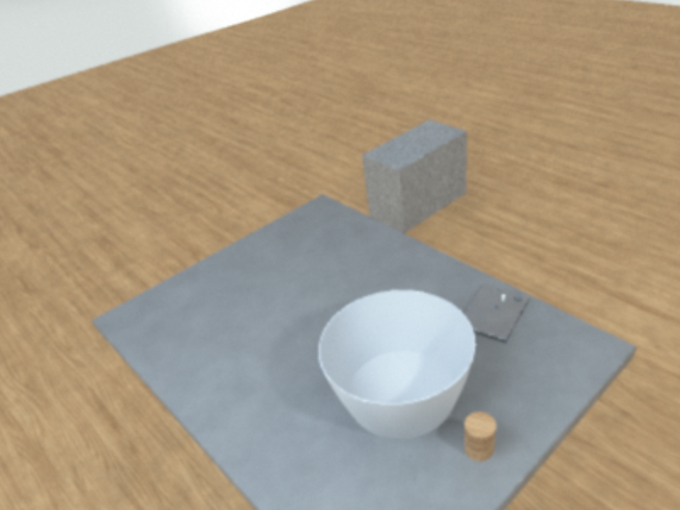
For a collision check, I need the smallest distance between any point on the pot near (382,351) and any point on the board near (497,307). 7.3 centimetres.
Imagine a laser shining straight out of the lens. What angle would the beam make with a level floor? 36°.
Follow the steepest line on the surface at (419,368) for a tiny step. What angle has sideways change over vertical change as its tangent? 90°.
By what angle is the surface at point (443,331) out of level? 77°.
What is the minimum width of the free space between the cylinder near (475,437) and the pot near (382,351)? 2.7 centimetres.
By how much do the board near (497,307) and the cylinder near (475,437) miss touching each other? 17.4 centimetres.
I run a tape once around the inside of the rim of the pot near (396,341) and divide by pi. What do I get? 20.1 centimetres.
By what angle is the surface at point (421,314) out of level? 78°.
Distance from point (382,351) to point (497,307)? 20.8 centimetres.
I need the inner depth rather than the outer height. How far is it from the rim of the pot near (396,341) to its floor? 10.2 centimetres.
